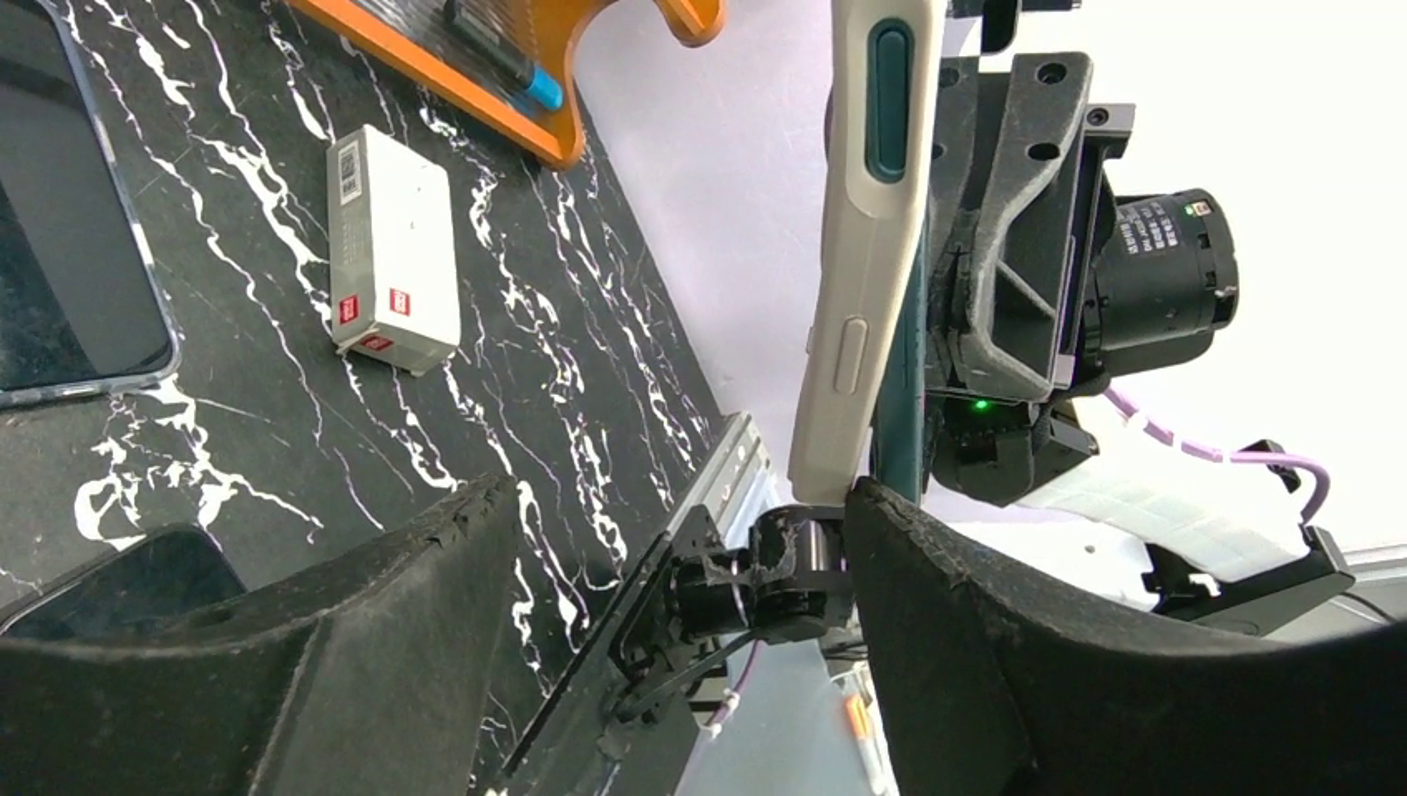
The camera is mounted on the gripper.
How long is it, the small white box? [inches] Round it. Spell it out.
five inches
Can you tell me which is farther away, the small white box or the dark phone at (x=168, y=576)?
the small white box
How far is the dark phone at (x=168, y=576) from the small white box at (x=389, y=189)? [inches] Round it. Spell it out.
eight inches
